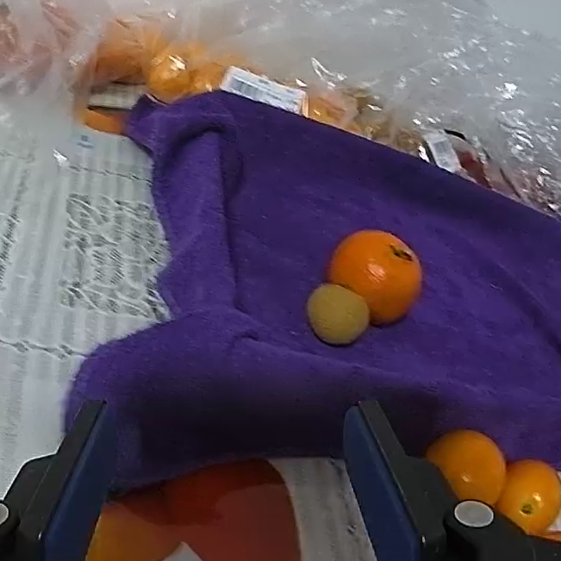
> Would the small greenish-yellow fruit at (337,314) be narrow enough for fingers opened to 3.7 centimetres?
yes
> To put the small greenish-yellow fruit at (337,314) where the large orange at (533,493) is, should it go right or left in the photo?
right
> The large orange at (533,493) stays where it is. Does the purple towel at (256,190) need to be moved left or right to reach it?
right
